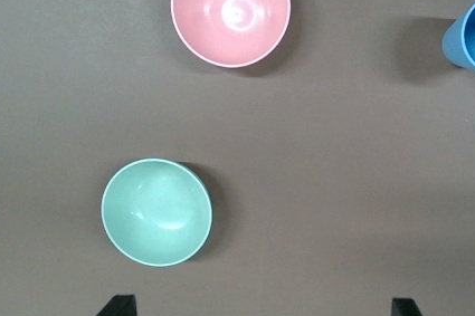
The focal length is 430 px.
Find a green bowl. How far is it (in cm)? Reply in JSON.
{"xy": [155, 212], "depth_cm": 57.1}
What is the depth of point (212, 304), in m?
0.594
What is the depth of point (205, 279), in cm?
58.9
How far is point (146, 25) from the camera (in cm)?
54.1
